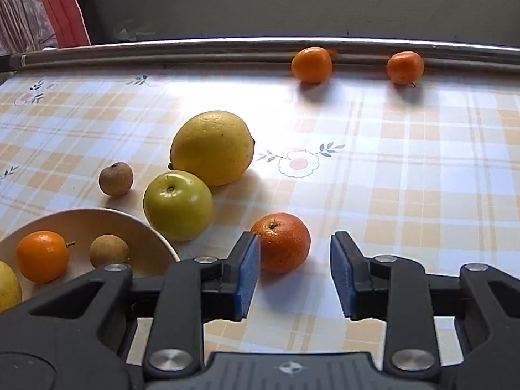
**Toward which side of the frame must the green apple at pixel x=178, y=202 be moved to get to the tangerine at pixel x=286, y=239? Say left or right.**
right

**From the big yellow fruit at pixel x=212, y=147 to the tangerine at pixel x=286, y=239: what is the 3D move in camera-relative left/right, up/down and forward/back?**
right: 5.0 cm, then down: 5.1 cm, then back: 4.7 cm

**Would a 10 cm gap between the fingers be wide enough for the green apple at pixel x=178, y=202? True or false?**
true

